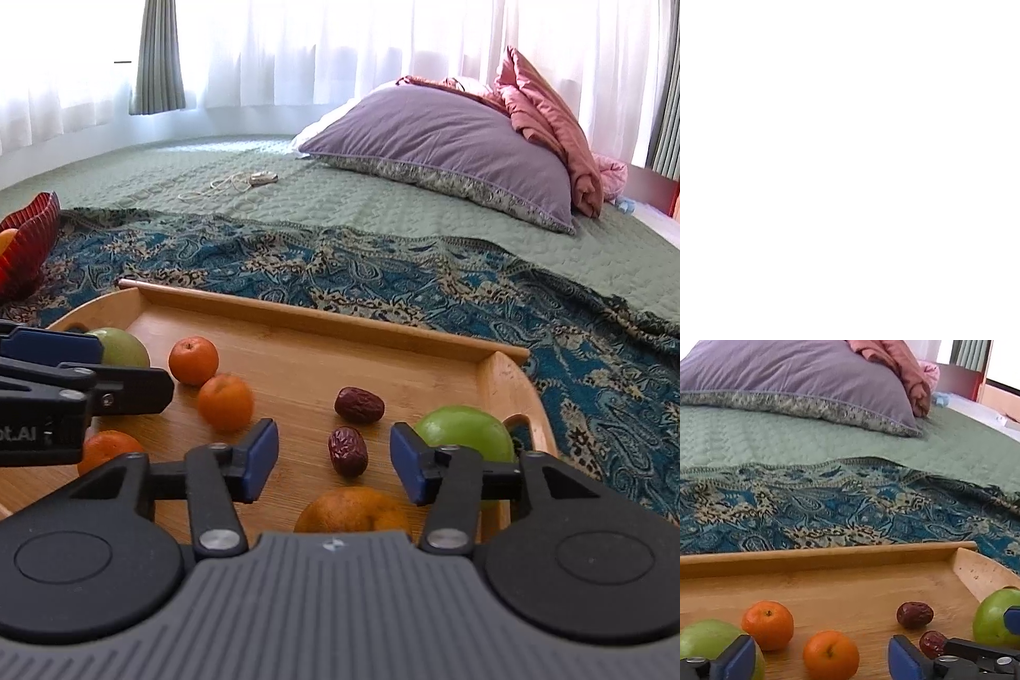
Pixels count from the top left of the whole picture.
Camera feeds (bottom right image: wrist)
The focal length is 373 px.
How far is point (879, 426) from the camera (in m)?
0.815
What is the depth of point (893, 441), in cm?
78.0
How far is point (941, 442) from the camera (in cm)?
80.0
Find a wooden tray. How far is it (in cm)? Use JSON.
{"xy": [777, 555], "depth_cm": 31.4}
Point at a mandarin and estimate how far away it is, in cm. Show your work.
Location: (830, 656)
Edges: (803, 664), (858, 652)
Apparent size = √((858 - 803)² + (664 - 652)²) = 56 px
Physical size ≈ 3.4 cm
Depth = focal length · physical size / apparent size = 373 · 3.4 / 56 = 22.6 cm
